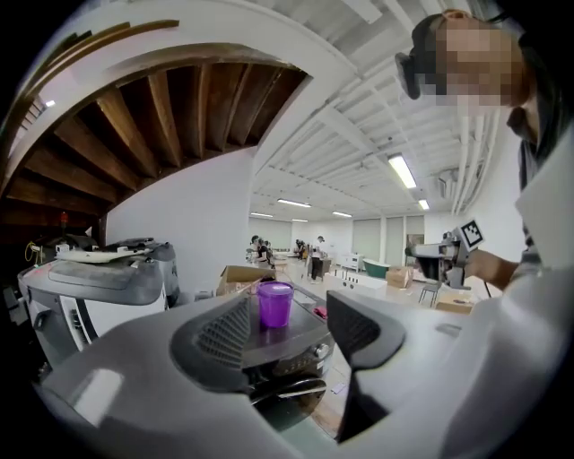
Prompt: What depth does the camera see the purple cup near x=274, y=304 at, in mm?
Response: 522

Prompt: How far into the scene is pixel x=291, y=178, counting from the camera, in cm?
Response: 296.9

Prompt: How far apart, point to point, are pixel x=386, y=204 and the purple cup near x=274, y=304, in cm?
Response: 495.6

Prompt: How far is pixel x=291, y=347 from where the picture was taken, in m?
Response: 0.405

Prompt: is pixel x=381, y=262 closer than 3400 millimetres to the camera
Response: No.

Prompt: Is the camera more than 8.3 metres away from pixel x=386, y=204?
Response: No.

